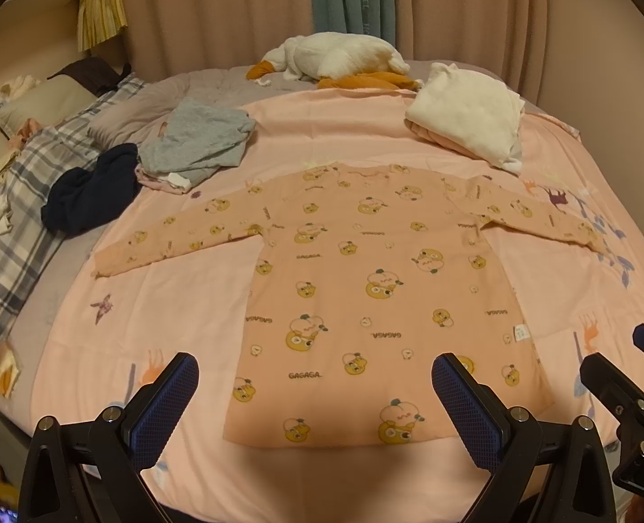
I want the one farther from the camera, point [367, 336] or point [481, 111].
point [481, 111]
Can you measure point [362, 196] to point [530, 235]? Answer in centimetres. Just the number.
30.0
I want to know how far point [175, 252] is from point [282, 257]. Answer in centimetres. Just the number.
17.4
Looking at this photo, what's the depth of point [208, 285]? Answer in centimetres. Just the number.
33.6
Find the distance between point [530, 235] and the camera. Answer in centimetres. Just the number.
36.4
